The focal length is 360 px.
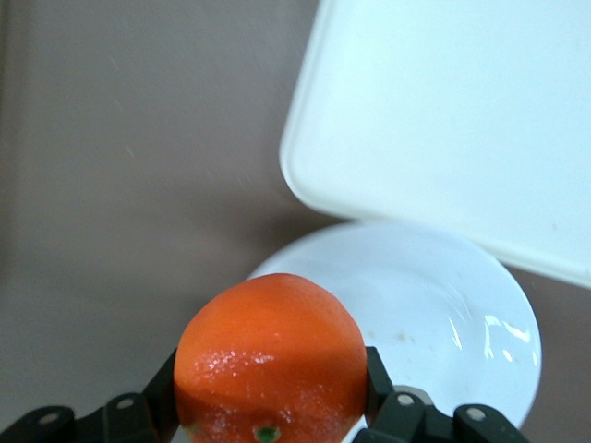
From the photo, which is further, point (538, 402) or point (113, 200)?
point (538, 402)

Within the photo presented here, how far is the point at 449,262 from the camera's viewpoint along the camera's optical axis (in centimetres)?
23.9

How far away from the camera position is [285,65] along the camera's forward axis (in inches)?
8.94

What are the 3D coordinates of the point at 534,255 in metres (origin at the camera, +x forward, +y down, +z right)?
(0.256, 0.021, 0.170)

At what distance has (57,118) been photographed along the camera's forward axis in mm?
235

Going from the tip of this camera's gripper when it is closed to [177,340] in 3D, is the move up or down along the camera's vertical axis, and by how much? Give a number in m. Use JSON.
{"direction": "down", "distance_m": 0.027}

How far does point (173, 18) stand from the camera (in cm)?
22.0

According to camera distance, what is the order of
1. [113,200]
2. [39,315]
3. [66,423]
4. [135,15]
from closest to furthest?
1. [66,423]
2. [135,15]
3. [113,200]
4. [39,315]

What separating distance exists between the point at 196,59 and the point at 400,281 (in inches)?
7.99

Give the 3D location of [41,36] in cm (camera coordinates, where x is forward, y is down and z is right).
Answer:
(22.2, -11.8, -16.1)

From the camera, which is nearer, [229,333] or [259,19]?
[229,333]

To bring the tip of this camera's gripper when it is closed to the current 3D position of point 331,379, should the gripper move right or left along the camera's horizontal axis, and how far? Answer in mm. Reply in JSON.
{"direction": "right", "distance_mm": 21}

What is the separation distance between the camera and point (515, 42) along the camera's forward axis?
221 millimetres

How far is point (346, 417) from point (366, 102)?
0.599 ft

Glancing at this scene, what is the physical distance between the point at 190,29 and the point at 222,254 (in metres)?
0.148

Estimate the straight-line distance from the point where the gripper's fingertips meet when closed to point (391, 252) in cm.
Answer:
11.2

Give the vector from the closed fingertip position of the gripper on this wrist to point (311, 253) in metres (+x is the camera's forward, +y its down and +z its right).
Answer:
(0.067, -0.044, 0.019)

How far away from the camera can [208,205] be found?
250mm

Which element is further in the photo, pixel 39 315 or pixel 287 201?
pixel 39 315

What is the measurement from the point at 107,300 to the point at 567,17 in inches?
14.26

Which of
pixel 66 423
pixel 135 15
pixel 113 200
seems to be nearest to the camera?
pixel 66 423

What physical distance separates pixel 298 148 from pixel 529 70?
15.4 cm

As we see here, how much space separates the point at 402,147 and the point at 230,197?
0.121 m

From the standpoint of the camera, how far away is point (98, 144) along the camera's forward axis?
239 mm

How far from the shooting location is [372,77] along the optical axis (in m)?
0.226

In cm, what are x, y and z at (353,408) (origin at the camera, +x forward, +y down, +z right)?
(12.2, 6.3, 1.9)

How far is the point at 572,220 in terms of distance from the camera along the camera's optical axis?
0.818 feet
